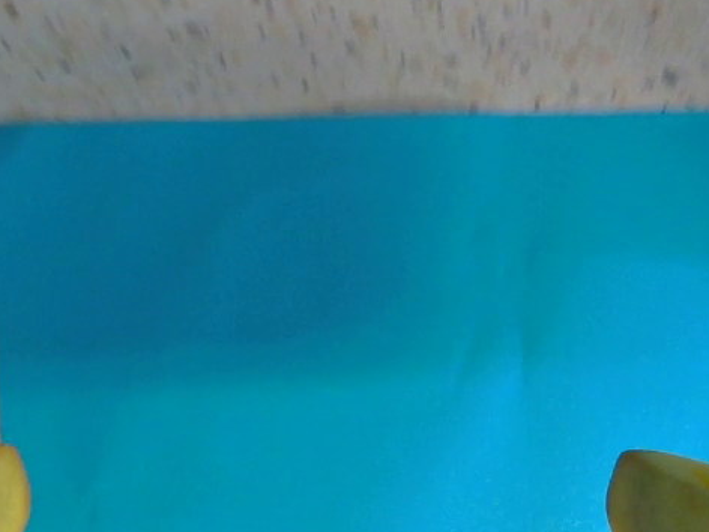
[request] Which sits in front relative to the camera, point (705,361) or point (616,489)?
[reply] Point (616,489).
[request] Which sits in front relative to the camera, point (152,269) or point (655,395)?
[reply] Point (152,269).
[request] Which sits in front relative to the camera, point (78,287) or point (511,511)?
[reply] Point (78,287).
